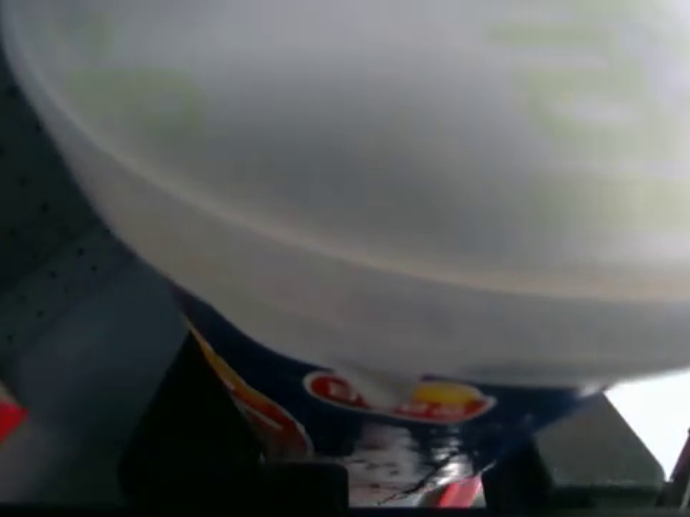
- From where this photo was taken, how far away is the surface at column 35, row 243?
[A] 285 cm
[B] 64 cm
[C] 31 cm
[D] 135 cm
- [C]
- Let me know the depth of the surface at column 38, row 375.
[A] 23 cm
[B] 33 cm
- [B]
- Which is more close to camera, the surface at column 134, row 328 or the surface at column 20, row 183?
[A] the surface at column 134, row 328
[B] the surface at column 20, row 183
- [B]
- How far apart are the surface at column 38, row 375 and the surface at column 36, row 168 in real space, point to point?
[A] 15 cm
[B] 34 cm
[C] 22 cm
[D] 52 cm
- [A]
